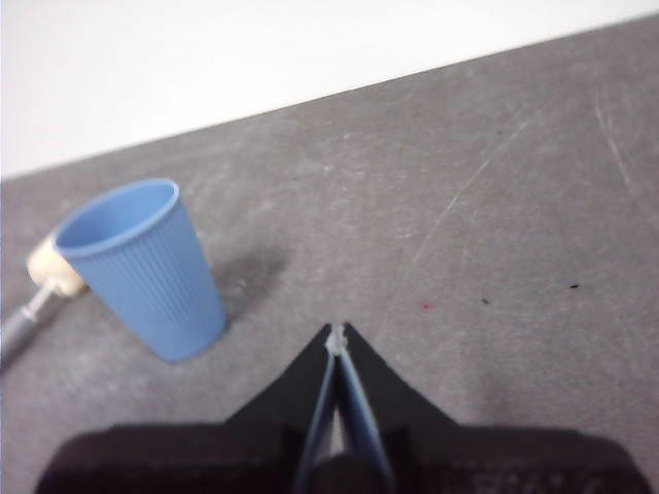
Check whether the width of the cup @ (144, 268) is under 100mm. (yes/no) Yes
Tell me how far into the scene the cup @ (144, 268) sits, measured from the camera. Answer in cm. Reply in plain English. Relative to the camera, the cup @ (144, 268) sits at a depth of 26.5cm.
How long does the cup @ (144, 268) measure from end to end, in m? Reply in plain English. The overall length of the cup @ (144, 268) works out to 0.122m.
